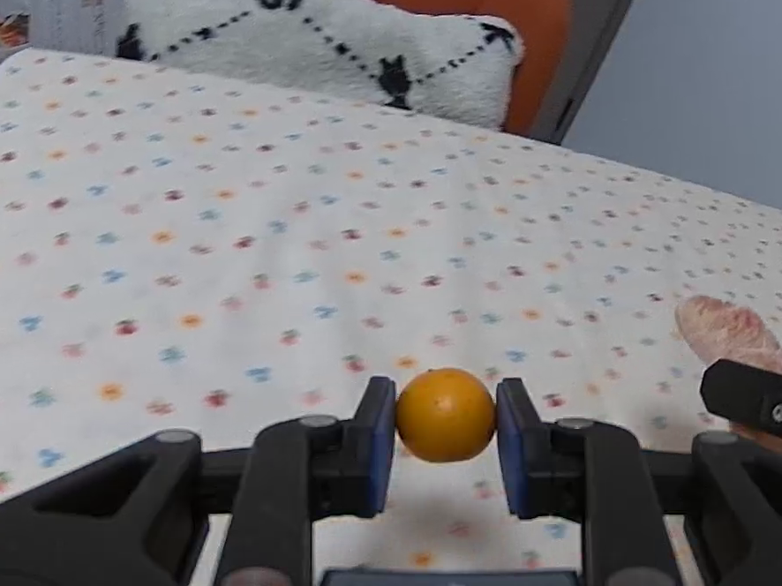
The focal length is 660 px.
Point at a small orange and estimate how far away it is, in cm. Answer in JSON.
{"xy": [445, 415], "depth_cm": 13.9}
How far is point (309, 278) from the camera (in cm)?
27.7
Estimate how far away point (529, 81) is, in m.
0.840
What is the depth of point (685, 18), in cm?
160.6
